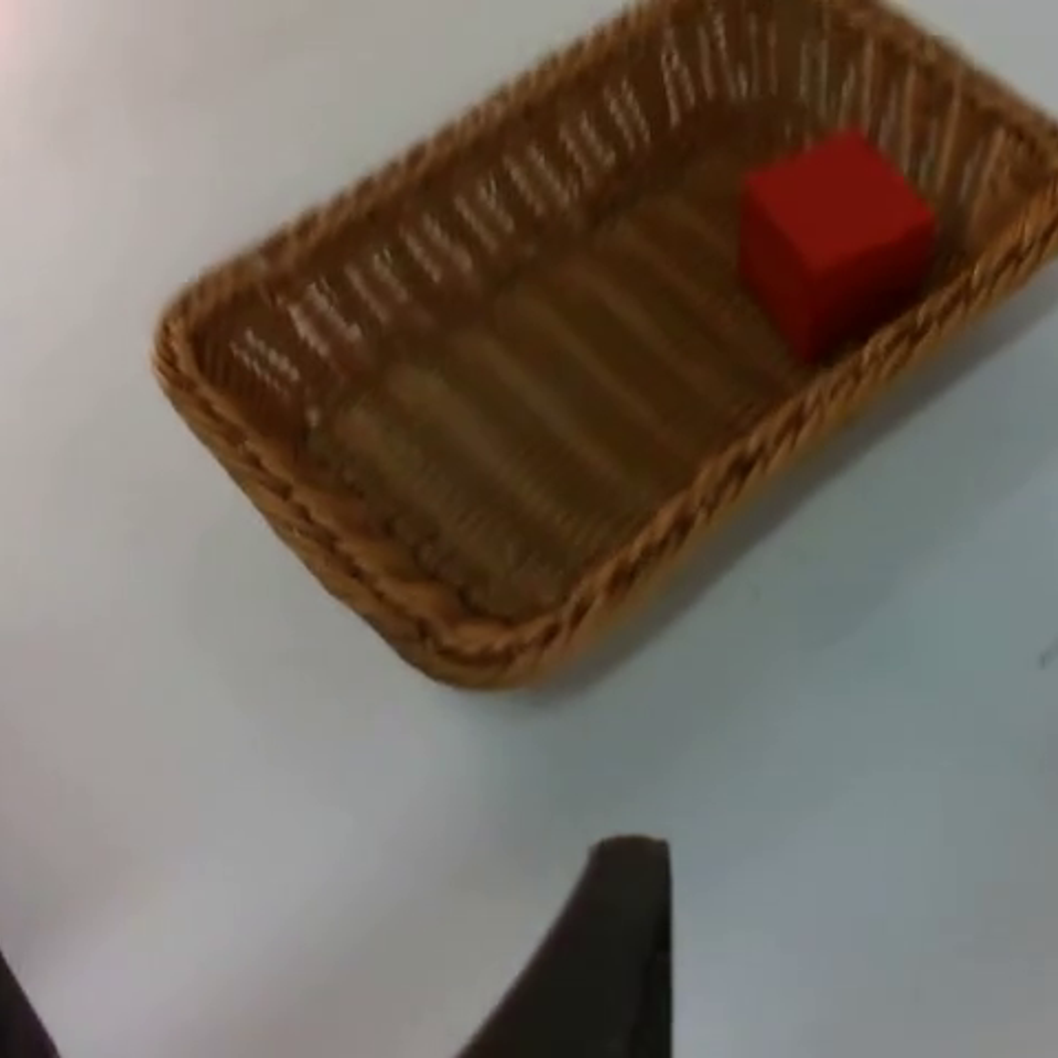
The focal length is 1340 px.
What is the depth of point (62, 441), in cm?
51.3
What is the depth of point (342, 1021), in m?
0.398
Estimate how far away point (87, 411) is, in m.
0.519
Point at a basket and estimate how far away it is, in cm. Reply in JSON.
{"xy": [494, 384], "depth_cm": 49.8}
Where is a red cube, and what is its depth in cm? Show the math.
Pixel: (836, 230)
Edges: (752, 292), (906, 182)
Span in pixels = √((906 − 752)² + (292 − 182)²) = 189 px
True span ≈ 6.9 cm
Distance from the camera = focal length × true span / span in pixels = 1340 × 6.9 / 189 = 48.9 cm
